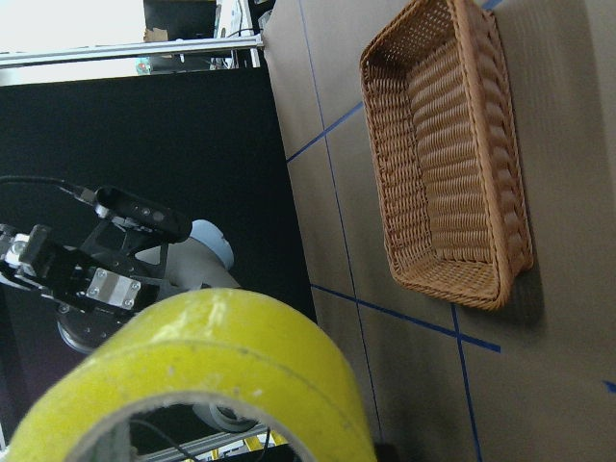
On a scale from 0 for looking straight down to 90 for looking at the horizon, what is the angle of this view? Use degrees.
75
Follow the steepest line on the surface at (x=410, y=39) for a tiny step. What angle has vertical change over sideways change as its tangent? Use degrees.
66
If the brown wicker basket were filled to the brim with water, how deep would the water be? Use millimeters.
57
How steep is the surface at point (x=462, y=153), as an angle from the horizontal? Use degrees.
1
